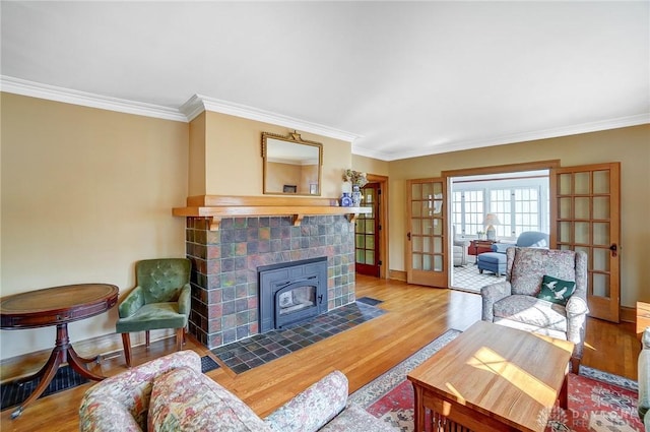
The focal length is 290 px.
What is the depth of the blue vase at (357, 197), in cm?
419.1
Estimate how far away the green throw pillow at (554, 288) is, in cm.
285.5
